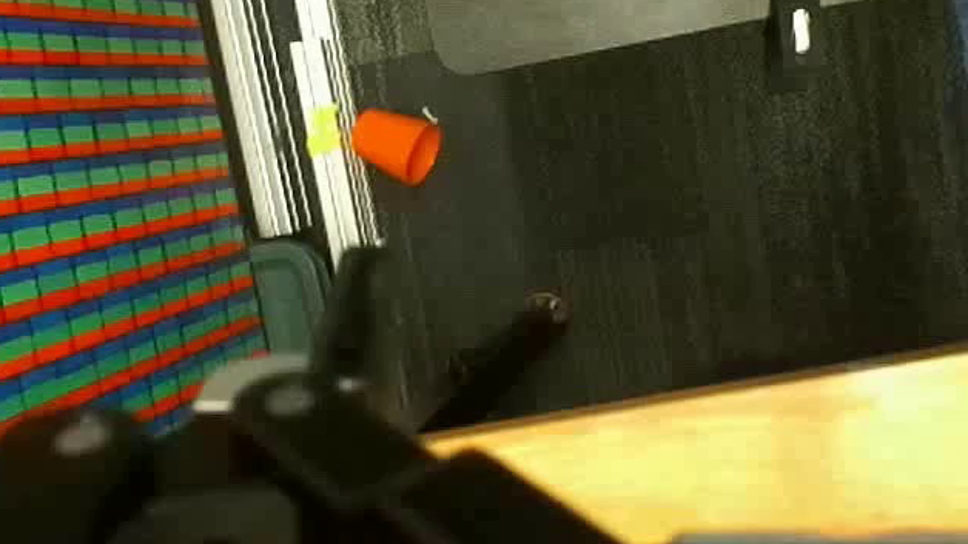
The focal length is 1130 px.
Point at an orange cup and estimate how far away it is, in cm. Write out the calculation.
Position in the image: (396, 148)
Opposite edges: (357, 122), (435, 161)
Apparent size = √((435 − 357)² + (161 − 122)²) = 87 px
Physical size ≈ 10.9 cm
Distance from the camera = focal length × physical size ÷ apparent size = 1130 × 10.9 ÷ 87 = 141.6 cm
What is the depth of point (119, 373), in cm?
107.1
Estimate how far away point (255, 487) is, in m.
0.110
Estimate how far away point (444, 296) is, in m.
1.455
